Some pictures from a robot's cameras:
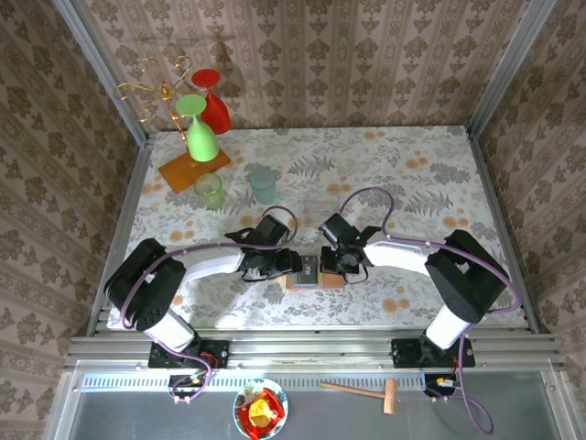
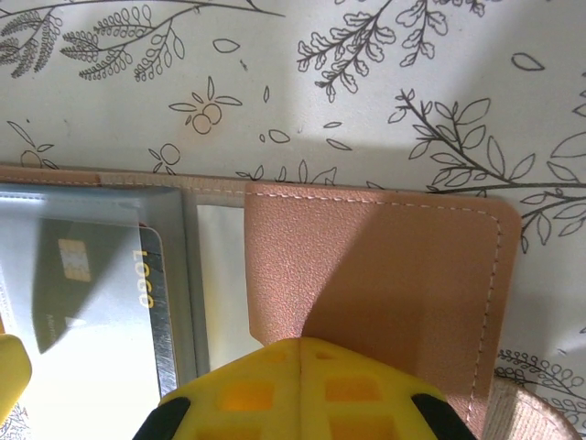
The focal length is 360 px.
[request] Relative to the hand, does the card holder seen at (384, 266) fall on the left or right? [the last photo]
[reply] right
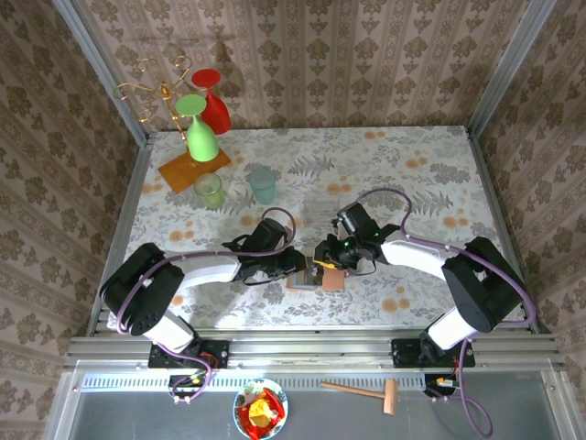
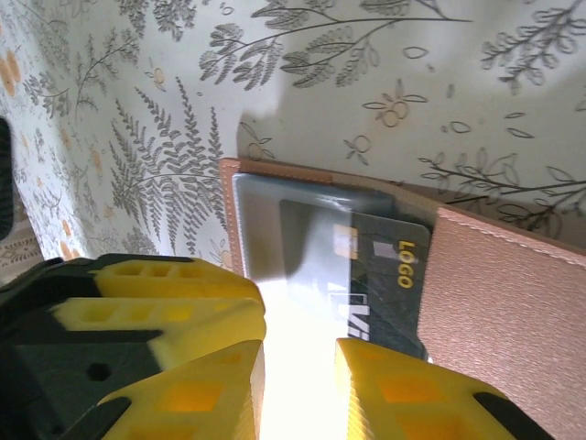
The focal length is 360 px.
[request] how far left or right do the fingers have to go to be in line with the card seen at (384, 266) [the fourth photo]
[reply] 0.028 m right
